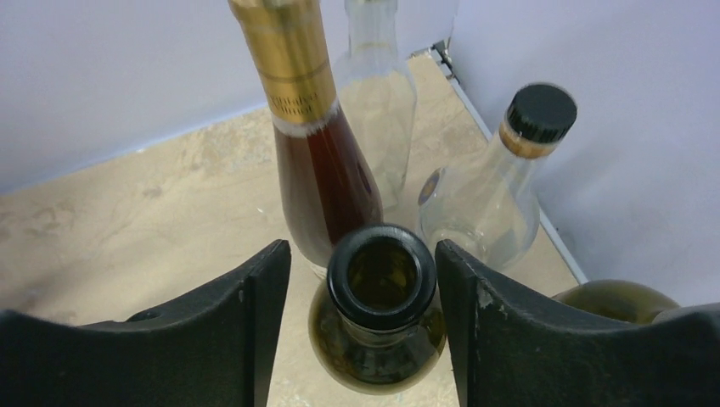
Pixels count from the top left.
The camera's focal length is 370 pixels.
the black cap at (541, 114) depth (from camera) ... 16.0 cm.
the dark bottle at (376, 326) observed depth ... 9.5 cm.
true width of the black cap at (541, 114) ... 2.7 cm.
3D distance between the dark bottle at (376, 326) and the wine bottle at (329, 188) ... 11.9 cm.
